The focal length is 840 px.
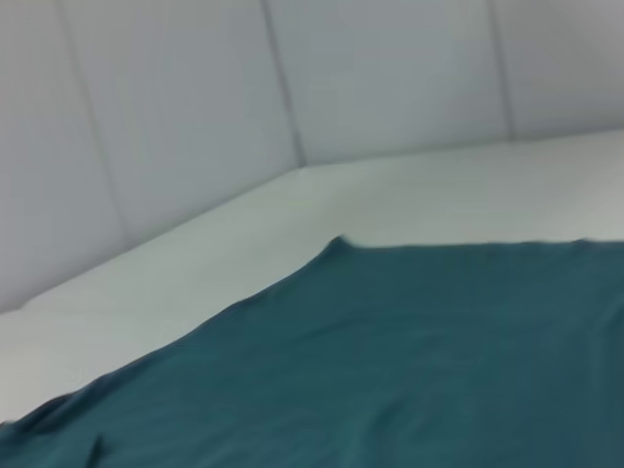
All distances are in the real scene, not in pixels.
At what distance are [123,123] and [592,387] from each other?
820mm

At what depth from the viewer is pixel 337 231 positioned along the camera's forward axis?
0.988 metres

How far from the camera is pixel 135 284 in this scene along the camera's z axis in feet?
3.234

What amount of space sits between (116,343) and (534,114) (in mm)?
674

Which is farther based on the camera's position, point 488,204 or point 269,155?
point 269,155

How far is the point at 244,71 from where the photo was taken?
1.324 m

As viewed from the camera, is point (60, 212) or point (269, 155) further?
point (269, 155)

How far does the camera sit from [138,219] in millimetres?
1183

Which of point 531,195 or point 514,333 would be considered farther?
point 531,195

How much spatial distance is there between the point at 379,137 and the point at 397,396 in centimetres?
82.7

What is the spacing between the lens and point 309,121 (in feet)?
4.544

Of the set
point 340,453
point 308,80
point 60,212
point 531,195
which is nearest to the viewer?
point 340,453

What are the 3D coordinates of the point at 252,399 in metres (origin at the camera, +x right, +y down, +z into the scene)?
(-0.042, 0.116, 0.593)

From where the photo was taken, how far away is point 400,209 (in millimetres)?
1010

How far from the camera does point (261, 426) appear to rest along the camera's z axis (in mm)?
545

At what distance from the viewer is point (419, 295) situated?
0.711 meters

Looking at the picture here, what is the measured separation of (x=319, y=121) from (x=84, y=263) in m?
0.466

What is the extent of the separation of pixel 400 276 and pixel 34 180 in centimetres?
52.5

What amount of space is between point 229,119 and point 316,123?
15.5cm

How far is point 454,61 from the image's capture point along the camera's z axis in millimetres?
1205

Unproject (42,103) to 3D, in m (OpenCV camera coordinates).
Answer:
(-0.340, -0.165, 1.056)

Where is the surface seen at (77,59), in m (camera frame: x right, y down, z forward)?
(-0.305, -0.228, 1.090)

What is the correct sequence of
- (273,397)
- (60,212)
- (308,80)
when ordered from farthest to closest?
(308,80)
(60,212)
(273,397)
